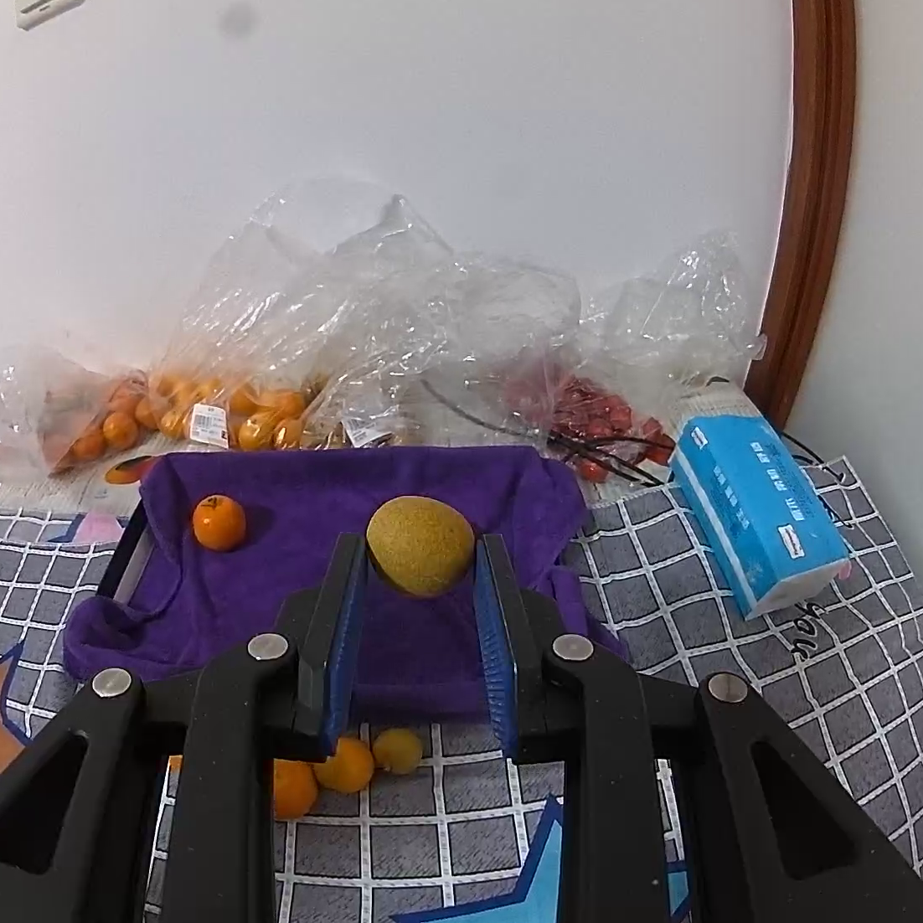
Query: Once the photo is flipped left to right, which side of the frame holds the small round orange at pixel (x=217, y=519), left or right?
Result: right
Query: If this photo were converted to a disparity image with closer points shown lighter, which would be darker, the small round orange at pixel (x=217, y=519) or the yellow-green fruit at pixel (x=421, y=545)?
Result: the small round orange
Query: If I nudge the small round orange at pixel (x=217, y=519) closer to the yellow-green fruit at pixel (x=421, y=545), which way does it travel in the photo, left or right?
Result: right
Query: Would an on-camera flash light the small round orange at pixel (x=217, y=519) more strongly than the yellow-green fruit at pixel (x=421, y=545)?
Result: no
